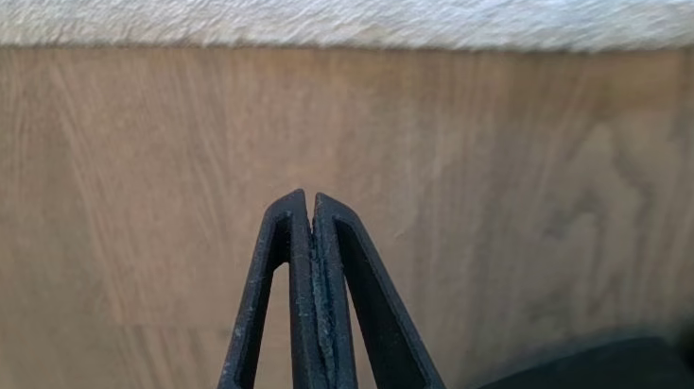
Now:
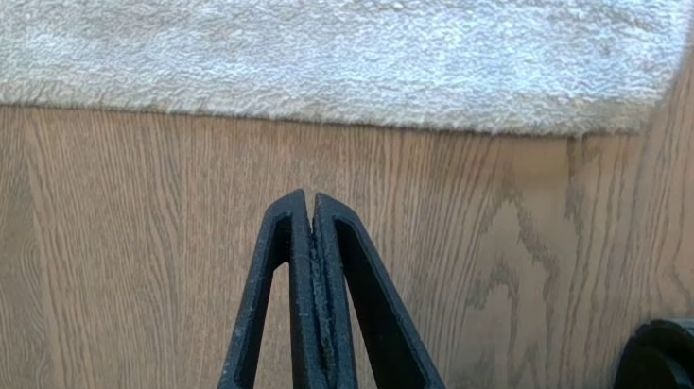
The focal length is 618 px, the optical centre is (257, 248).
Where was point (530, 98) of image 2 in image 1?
[644, 9]
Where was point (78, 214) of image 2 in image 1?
[117, 158]
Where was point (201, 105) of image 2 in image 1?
[241, 35]
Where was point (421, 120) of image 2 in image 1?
[502, 42]
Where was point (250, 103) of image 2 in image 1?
[296, 30]
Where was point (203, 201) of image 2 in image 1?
[250, 139]
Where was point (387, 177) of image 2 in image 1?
[458, 103]
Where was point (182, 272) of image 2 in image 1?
[232, 212]
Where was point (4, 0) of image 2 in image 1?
out of view
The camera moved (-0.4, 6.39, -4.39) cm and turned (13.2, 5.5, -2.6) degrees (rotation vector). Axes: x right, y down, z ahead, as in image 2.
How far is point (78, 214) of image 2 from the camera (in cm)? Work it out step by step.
Match in image 1: (117, 158)
Lens distortion: small
Corrected for the turn = (117, 158) rotated by (-13.2, -5.5, 2.6) degrees = (55, 293)
Parallax in y = 293 - 214 = 79 px
Pixels from centre = 293 - 248 = 45 px
Depth = (focal length · move down - pixels from centre · move ahead) / parallax = (618 · 6.39 - 45 · (-4.39)) / 79 = (3949.02 - (-197.55)) / 79 = 4146.57 / 79 = 52.5 cm
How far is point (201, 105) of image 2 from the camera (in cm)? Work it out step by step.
Match in image 1: (241, 35)
Lens distortion: small
Corrected for the turn = (241, 35) rotated by (-13.2, -5.5, 2.6) degrees = (190, 182)
Parallax in y = 182 - 105 = 77 px
Pixels from centre = 182 - 248 = -66 px
Depth = (focal length · move down - pixels from centre · move ahead) / parallax = (618 · 6.39 - (-66) · (-4.39)) / 77 = (3949.02 - 289.74) / 77 = 3659.28 / 77 = 47.5 cm
